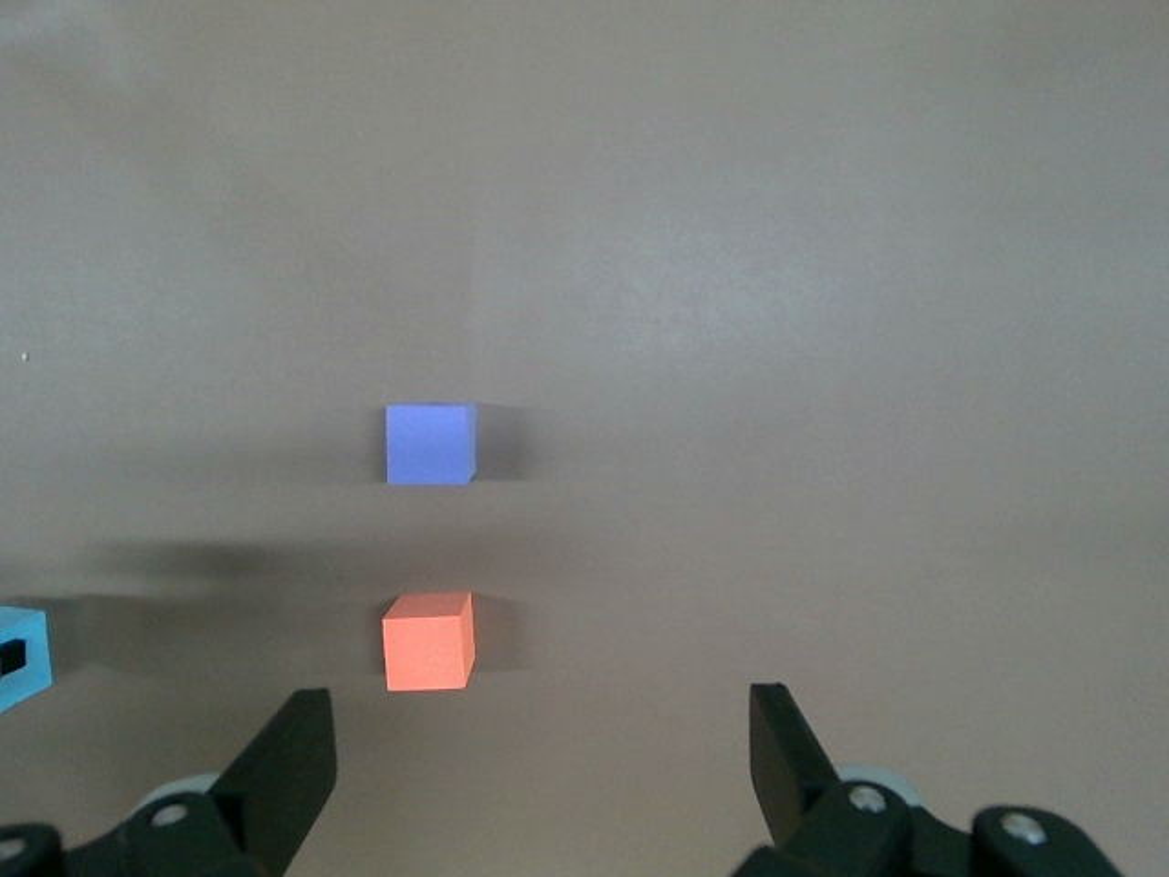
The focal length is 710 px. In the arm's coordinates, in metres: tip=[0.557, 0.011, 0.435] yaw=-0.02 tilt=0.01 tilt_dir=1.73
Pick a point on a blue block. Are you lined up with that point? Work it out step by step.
Blue block: at (428, 437)
Spot straight below the gripper: (572, 458)
Gap right in the picture ≈ -0.107 m
Gap up in the picture ≈ 0.026 m
Picture right, in the arm's axes = (cos(yaw), sin(yaw)) = (cos(-0.02), sin(-0.02)) = (1.000, -0.020)
Picture up, in the arm's axes = (-sin(yaw), cos(yaw)) = (0.020, 1.000)
Move = gap right * picture right + gap up * picture up = -0.107 * (1.000, -0.020) + 0.026 * (0.020, 1.000) = (-0.106, 0.028) m
New position = tip + move = (0.557, 0.011) + (-0.106, 0.028) = (0.451, 0.039) m
Length of the move = sqrt((-0.106)^2 + 0.028^2) = 0.110 m
Lined up (within 0.02 m)? 0.110 >= 0.02, so no
